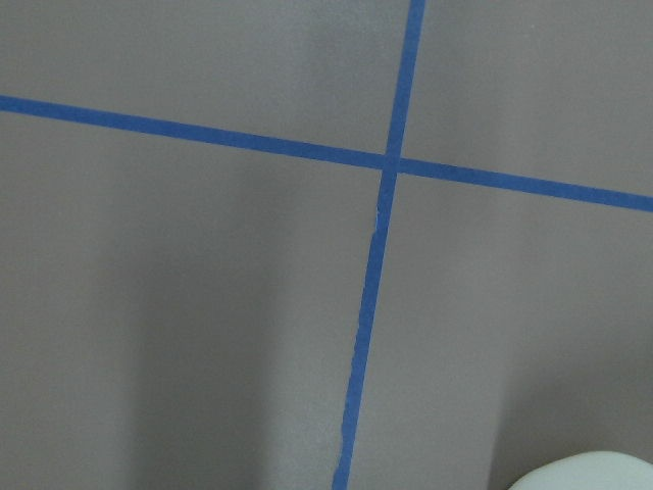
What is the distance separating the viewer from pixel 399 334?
0.31 meters

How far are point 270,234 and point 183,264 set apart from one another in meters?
0.06

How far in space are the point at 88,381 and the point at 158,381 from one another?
0.152 feet

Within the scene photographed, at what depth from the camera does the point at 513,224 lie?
1.026 feet

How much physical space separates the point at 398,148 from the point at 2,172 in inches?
10.21

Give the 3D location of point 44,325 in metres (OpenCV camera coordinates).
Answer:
(-0.186, 0.054, 0.309)

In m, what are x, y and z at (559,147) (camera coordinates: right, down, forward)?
(0.153, -0.064, 0.312)

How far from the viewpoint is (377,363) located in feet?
1.03

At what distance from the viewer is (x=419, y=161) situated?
31.1cm

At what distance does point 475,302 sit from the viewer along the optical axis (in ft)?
1.03

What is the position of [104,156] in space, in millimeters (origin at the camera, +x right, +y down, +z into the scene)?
(-146, -57, 308)

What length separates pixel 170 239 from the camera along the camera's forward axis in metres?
0.31

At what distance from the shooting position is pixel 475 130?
31.1 centimetres

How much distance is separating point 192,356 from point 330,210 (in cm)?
13.2

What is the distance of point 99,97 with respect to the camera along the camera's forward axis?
30.7 cm

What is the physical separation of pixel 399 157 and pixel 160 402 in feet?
0.74

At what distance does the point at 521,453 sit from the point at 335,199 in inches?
8.31

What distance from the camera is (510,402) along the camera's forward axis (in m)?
0.32
